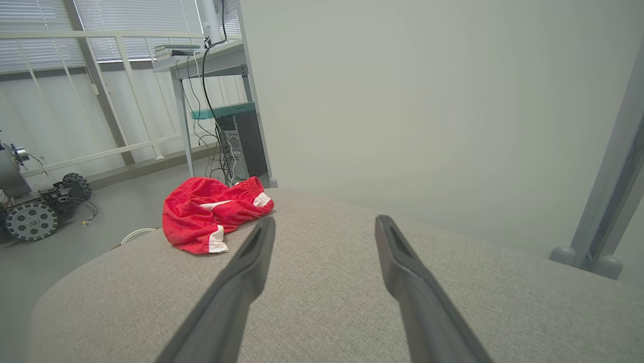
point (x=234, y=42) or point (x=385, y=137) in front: point (x=385, y=137)
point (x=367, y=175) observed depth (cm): 74.3
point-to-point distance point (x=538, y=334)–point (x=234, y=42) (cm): 107.6
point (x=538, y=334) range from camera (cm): 20.1
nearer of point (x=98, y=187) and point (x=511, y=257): point (x=511, y=257)
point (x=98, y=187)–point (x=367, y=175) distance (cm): 213.2
